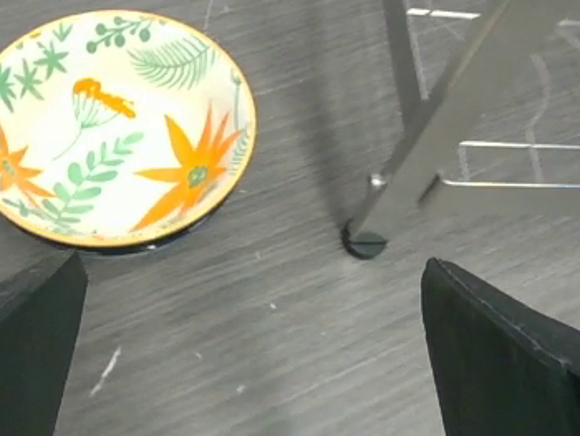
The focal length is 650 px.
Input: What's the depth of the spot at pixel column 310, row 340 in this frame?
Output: 12.4 inches
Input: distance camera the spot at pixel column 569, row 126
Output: 15.5 inches
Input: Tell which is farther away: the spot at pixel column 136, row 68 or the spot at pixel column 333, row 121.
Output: the spot at pixel column 333, row 121
